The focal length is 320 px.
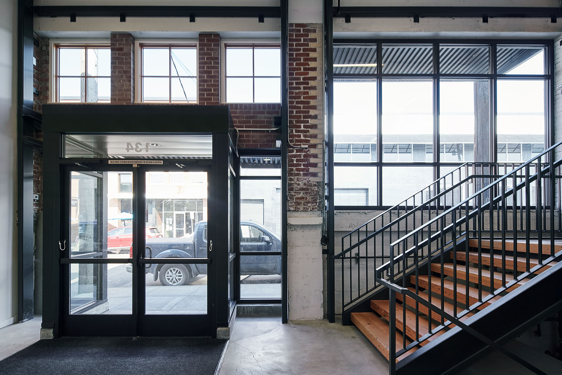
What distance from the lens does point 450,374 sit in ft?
9.32

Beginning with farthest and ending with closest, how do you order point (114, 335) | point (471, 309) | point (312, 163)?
point (312, 163) > point (114, 335) > point (471, 309)

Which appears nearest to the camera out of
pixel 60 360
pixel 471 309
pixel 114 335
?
pixel 471 309

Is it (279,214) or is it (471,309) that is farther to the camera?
(279,214)

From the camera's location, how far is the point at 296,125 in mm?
4879

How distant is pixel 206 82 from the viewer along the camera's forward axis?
16.8ft

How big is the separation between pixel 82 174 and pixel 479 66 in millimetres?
6381

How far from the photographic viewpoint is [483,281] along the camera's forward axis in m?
3.49

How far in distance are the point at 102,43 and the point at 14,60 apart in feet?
4.05

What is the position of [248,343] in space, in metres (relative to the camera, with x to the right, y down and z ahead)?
(-0.40, 1.88, 3.88)

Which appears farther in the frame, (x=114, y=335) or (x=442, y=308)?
(x=114, y=335)

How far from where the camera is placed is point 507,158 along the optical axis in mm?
5348

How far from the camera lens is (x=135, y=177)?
13.2ft

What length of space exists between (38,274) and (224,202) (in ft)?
11.4

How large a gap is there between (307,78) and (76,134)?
323cm

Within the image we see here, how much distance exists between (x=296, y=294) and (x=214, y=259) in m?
1.45

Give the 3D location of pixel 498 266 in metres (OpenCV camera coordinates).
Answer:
(2.45, 0.89, 3.63)

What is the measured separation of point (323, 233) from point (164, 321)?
2.47 m

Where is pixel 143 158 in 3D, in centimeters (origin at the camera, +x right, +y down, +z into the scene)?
(-172, -37, 402)

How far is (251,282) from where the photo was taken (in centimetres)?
520

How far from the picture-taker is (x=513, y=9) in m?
5.08

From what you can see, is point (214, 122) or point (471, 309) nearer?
point (471, 309)

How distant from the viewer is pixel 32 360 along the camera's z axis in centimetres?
336
